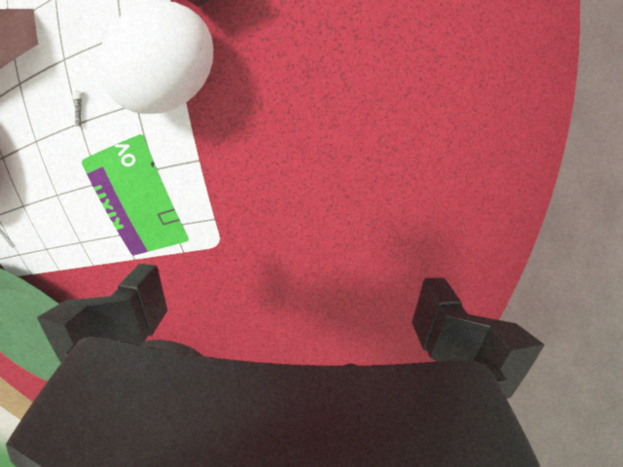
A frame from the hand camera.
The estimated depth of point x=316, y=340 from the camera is 30 cm.
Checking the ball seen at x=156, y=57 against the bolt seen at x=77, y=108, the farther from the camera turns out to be the bolt.
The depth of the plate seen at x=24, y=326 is 23 cm.
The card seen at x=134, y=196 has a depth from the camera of 18 cm.
